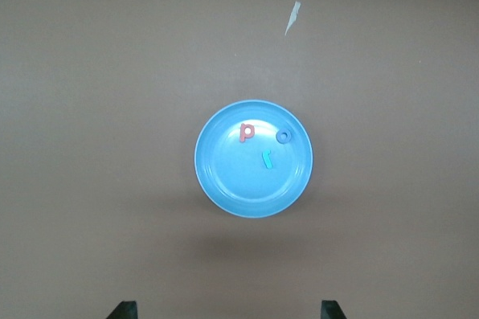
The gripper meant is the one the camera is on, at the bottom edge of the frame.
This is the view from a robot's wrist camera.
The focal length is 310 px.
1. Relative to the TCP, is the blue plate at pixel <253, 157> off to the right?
Yep.
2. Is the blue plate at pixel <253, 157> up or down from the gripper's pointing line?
It's up.
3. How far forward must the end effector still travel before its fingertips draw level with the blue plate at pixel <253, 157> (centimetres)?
39 cm more.
